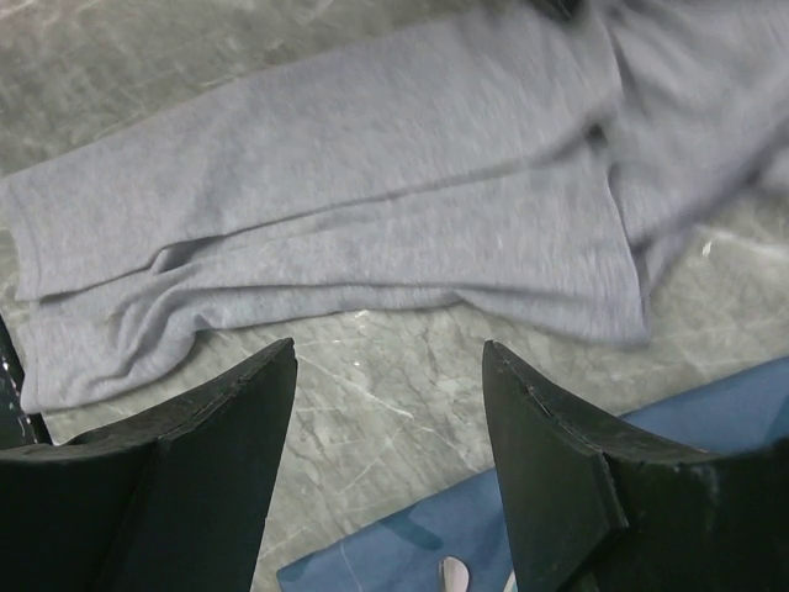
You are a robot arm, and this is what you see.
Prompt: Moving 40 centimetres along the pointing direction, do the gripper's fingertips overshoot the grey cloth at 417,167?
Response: yes

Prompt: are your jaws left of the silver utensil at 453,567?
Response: yes

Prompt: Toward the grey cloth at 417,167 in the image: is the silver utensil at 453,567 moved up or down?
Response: up

